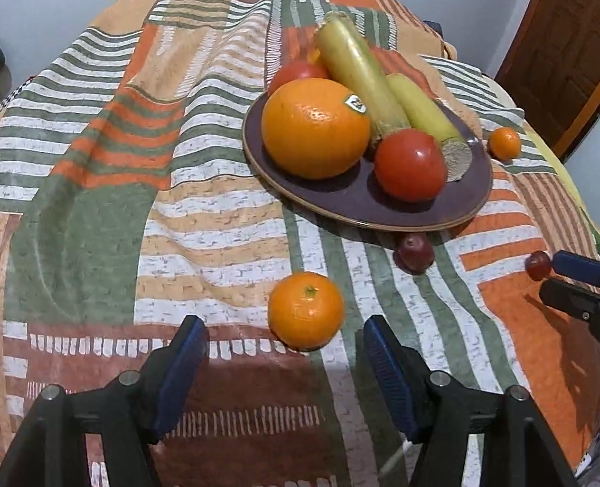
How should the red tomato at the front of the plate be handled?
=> It should be grasped gently and with light pressure, so that its skin is not bruised or split.
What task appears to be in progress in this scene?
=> The robot appears to be picking up pieces of fruit from the cloth, possibly to place them on the plate.
How far apart are the purple plate located at x=332, y=205 and the small mandarin located at x=305, y=310 in real space, point to point?
=> About 67 mm.
how far the patchwork cloth located at x=95, y=205 from the tomato located at x=411, y=166
=> Just about 192 mm.
Find out if the small mandarin located at x=305, y=310 is farther than 300 mm from the camera
Reply YES or NO.
=> NO
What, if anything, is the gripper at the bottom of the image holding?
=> The gripper does not appear to be holding anything, as its jaws are open.
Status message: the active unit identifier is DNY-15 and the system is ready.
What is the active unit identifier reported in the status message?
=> The active unit identifier is DNY-15.
